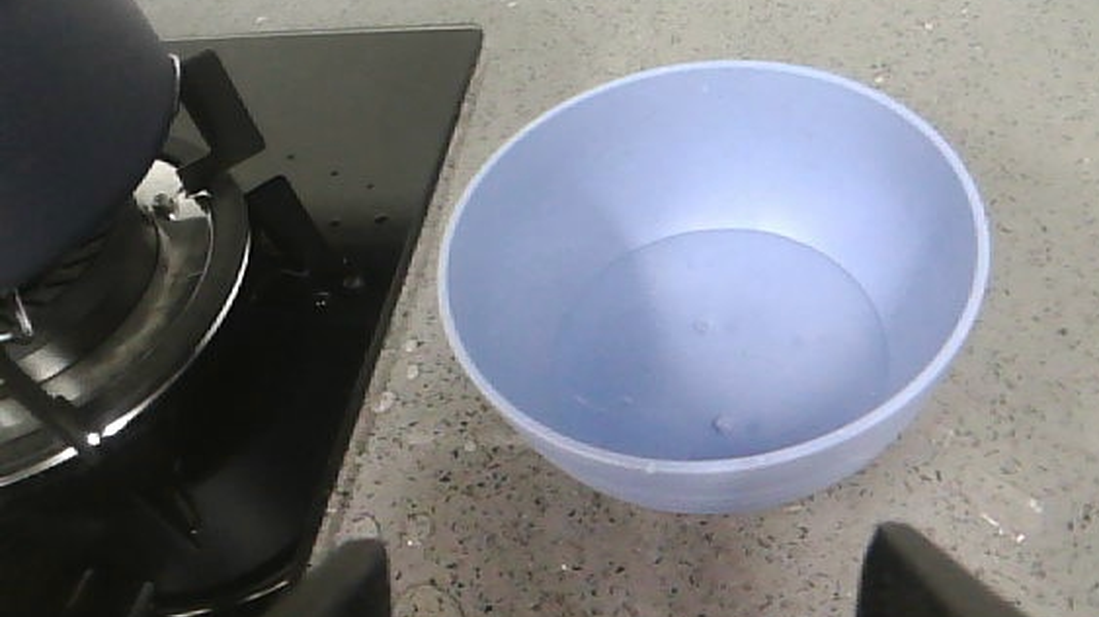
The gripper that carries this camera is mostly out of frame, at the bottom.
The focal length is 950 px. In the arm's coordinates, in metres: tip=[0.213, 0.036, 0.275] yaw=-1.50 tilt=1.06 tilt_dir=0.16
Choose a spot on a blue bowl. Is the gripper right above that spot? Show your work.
Blue bowl: pixel (713, 284)
Going straight down, the gripper lands: below the picture
Offset right in the picture: about 0.008 m
Offset up in the picture: about 0.174 m
Picture right, in the arm's axes = (cos(yaw), sin(yaw)) = (cos(-1.50), sin(-1.50)) = (0.071, -0.997)
Picture up, in the arm's axes = (-sin(yaw), cos(yaw)) = (0.997, 0.071)
Move = offset right * picture right + offset up * picture up = 0.008 * (0.071, -0.997) + 0.174 * (0.997, 0.071) = (0.174, 0.004) m
Goal = tip + move = (0.213, 0.036) + (0.174, 0.004) = (0.387, 0.040) m
Length of the move = sqrt(0.174^2 + 0.004^2) = 0.174 m
Lined up (within 0.02 m)? 0.174 >= 0.02, so no
